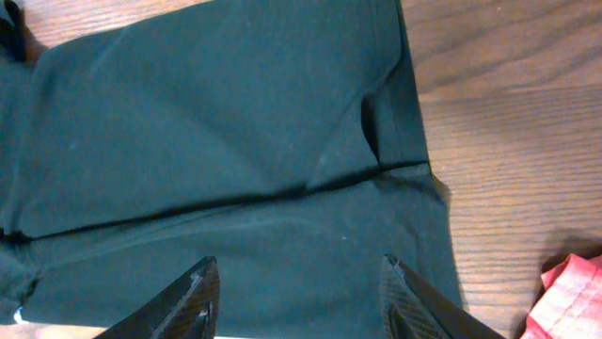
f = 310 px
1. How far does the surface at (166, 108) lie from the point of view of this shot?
I'd say 28.6 cm.
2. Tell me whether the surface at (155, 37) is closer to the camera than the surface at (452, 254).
nope
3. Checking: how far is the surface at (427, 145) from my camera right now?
Somewhere near 22.5 cm.
